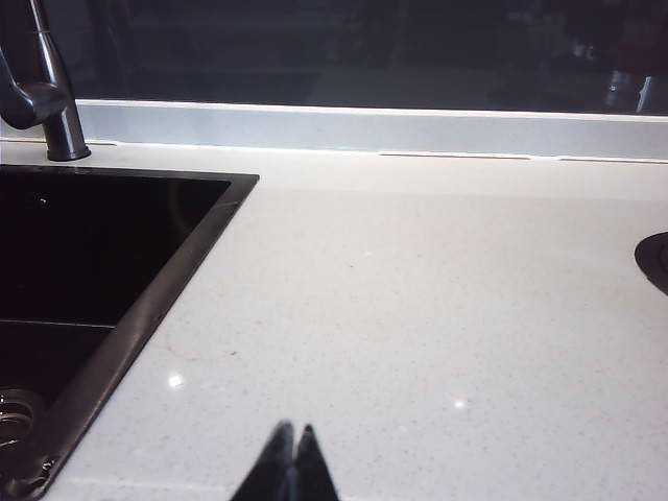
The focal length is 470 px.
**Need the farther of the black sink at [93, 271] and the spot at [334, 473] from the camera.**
The more distant is the black sink at [93, 271].

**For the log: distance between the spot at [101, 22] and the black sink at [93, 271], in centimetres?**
My estimate is 40.3 centimetres.

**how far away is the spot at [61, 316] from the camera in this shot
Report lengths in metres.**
I'd say 0.313 metres.

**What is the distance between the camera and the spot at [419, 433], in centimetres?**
Its depth is about 22.6 centimetres.

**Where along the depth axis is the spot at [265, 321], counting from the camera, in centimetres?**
The camera is 30.0 centimetres from the spot at [265, 321].

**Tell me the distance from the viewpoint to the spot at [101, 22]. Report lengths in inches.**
Close to 23.7 inches.

